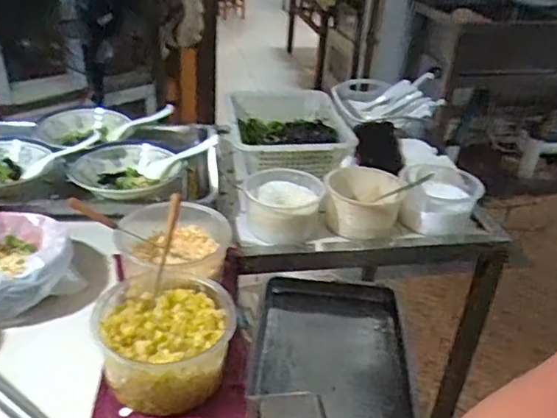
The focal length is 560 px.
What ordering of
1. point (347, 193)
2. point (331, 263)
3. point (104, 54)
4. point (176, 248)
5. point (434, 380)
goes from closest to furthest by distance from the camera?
point (176, 248), point (331, 263), point (347, 193), point (434, 380), point (104, 54)

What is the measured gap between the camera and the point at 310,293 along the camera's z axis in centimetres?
155.1

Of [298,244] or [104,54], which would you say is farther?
[104,54]

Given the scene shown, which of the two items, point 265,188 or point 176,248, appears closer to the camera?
point 176,248

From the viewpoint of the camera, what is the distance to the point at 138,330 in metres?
0.625

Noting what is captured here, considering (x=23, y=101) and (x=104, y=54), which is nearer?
(x=23, y=101)

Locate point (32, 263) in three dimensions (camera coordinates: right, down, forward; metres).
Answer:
(-0.313, 0.070, 0.694)

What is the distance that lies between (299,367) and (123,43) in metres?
1.826

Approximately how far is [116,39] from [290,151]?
1.739 meters

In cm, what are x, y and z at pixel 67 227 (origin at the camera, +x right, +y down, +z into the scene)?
(-33.7, 3.0, 87.4)

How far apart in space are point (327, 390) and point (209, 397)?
0.698 meters

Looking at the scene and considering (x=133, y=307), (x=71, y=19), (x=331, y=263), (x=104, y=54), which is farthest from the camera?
(x=104, y=54)

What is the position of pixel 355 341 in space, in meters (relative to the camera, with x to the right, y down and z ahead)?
(0.186, 0.320, 1.363)

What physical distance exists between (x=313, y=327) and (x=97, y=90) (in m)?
1.559

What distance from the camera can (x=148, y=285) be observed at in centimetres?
67.1

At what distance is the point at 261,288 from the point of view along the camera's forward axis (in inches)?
60.68

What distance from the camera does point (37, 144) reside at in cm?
104.1

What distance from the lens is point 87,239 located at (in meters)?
0.875

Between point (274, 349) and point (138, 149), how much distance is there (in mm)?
582

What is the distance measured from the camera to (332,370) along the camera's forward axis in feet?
4.235

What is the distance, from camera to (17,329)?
699 mm

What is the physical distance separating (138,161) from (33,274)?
0.398 m

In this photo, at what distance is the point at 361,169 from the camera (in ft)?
3.408
